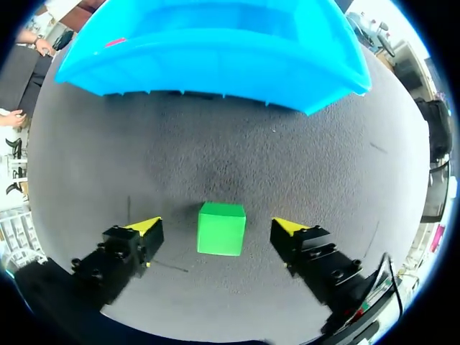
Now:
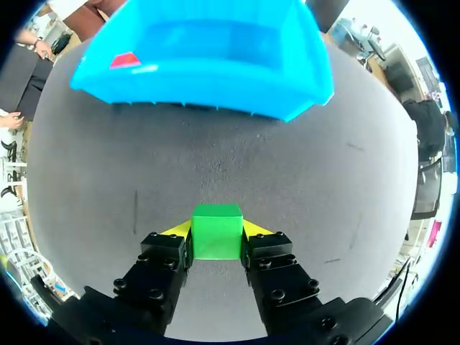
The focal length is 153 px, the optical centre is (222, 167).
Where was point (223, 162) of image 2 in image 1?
[230, 162]
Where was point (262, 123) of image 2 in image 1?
[279, 116]
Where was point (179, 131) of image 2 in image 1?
[178, 124]
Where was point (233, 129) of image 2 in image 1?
[244, 122]
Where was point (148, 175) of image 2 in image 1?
[143, 177]
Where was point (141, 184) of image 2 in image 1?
[135, 186]
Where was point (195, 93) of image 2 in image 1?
[195, 78]
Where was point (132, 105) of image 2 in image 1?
[125, 96]
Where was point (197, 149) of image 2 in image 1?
[199, 147]
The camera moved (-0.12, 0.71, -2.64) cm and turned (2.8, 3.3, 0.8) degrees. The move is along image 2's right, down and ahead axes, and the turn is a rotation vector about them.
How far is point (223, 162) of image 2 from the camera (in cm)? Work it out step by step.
In image 1: (230, 162)
Lens distortion: small
Without the rotation = (230, 162) rotated by (-2.8, -3.3, -0.8) degrees = (221, 169)
Shift in y = 169 - 162 = 7 px, too small to triangulate
Estimated depth ~ 14.5 cm
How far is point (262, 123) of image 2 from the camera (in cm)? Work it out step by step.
In image 1: (279, 116)
Lens distortion: too large to triangulate
Estimated depth ~ 14.4 cm
